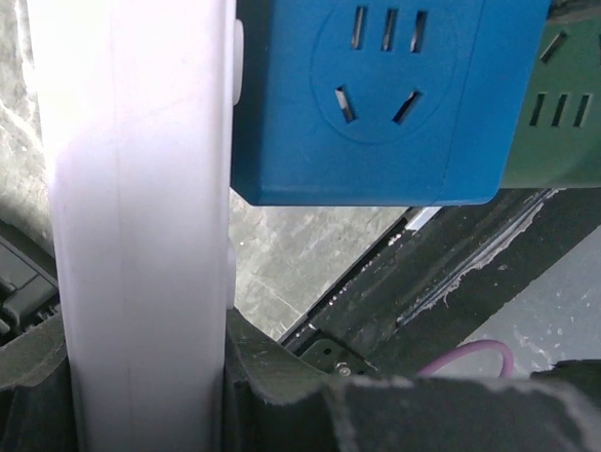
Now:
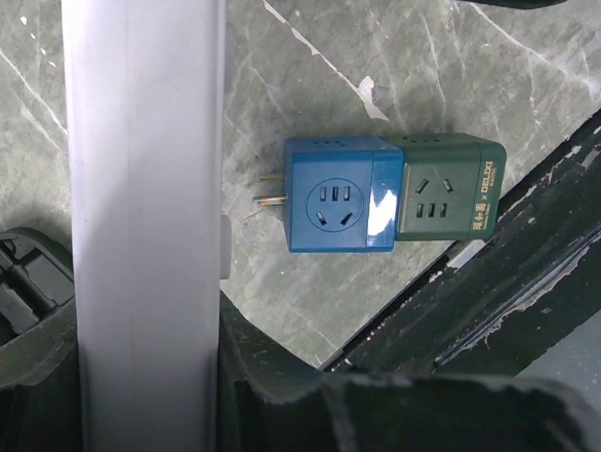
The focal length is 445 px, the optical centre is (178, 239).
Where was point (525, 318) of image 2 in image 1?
[482, 276]
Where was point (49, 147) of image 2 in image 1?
out of view
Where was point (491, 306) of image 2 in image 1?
[450, 266]
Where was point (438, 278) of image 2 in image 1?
[397, 241]
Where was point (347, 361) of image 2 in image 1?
[311, 325]
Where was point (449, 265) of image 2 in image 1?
[408, 228]
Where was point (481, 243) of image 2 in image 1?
[436, 207]
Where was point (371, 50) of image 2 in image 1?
hidden
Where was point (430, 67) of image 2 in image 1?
hidden
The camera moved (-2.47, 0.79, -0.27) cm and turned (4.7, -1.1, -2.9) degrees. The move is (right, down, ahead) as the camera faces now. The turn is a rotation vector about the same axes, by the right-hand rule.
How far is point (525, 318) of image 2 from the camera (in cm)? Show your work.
Match in image 1: (482, 276)
Lens distortion: small
Corrected for the turn = (482, 276) rotated by (-4.7, 1.1, 2.9) degrees = (495, 330)
Parallax in x = 495 - 525 = -30 px
Pixels from centre = 495 - 178 = 317 px
Depth = (focal length * move right - pixels from centre * move ahead) / parallax = (445 * (-2.47) - 317 * (-0.27)) / (-30) = (-1099.15 - (-85.59)) / (-30) = -1013.56 / (-30) = 33.8 cm
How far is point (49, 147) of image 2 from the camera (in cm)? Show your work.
Match in image 1: out of view, so can't triangulate
Depth by eye ~ 29.7 cm
